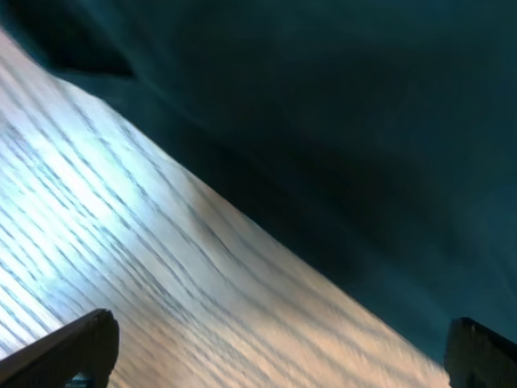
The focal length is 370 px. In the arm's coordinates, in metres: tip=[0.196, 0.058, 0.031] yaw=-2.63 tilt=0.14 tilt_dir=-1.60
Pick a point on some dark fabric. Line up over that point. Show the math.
Dark fabric: at (413, 126)
Where the gripper would land: (273, 256)
Error right in the image ~ 0.045 m
Error up in the image ~ 0.047 m
Image right, in the arm's axes = (cos(yaw), sin(yaw)) = (cos(-2.63), sin(-2.63)) = (-0.872, -0.490)
Image up, in the arm's axes = (-sin(yaw), cos(yaw)) = (0.490, -0.872)
Move = error right * image right + error up * image up = 0.045 * (-0.872, -0.490) + 0.047 * (0.490, -0.872) = (-0.016, -0.063) m
Goal = tip + move = (0.196, 0.058) + (-0.016, -0.063) = (0.180, -0.005) m
Distance to move = sqrt((-0.016)**2 + (-0.063)**2) = 0.065 m
Lined up before moving (within 0.02 m)? 0.065 >= 0.02, so no
